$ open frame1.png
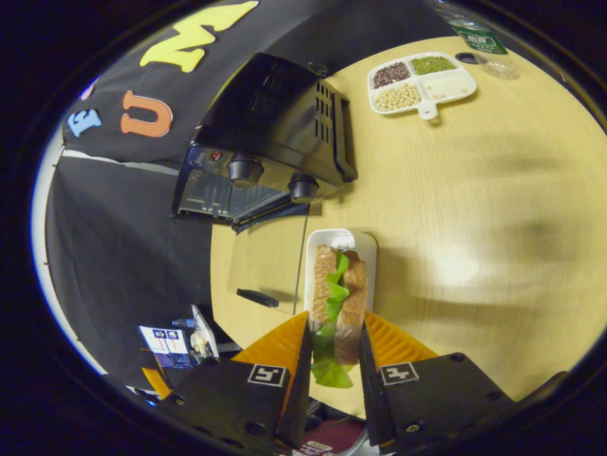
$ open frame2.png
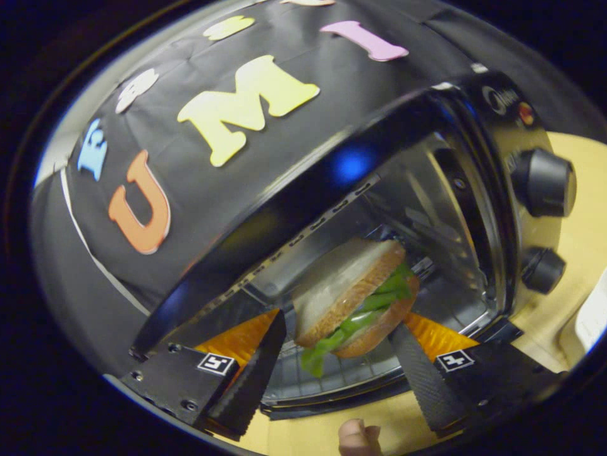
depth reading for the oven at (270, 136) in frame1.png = 178 mm.
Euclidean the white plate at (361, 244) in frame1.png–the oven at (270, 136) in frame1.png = 151 mm.
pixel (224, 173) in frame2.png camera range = 509 mm.
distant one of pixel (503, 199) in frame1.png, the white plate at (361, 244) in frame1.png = The white plate at (361, 244) in frame1.png.
